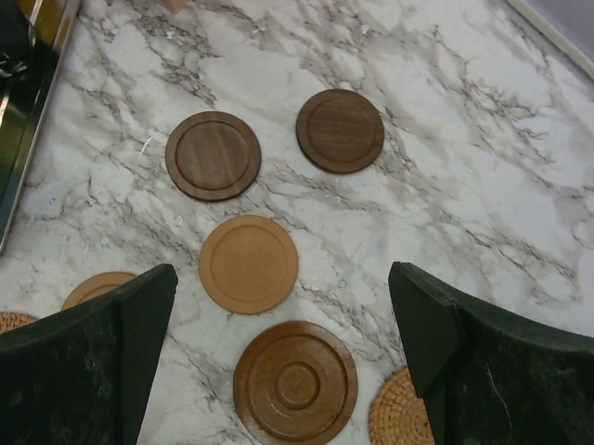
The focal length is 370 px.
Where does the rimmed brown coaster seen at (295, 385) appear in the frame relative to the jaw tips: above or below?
Below.
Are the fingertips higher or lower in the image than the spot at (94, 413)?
Higher.
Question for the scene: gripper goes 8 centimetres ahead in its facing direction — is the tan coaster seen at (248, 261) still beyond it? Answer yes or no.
Yes.
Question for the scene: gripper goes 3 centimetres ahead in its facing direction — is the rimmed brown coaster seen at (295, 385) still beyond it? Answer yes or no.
No.
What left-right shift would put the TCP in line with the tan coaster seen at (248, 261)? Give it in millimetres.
Left by 38 millimetres.
